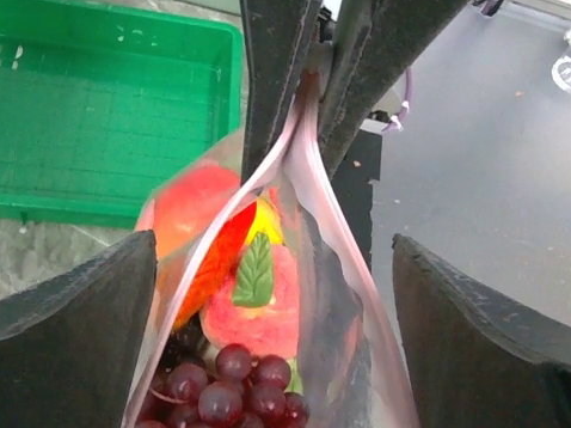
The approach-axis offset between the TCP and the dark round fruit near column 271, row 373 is 0.9 centimetres.
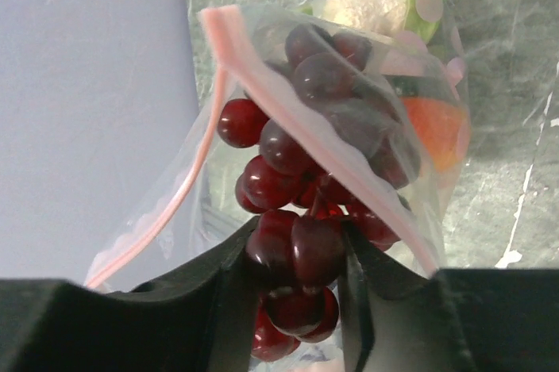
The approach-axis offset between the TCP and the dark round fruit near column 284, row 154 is 0.6 centimetres.
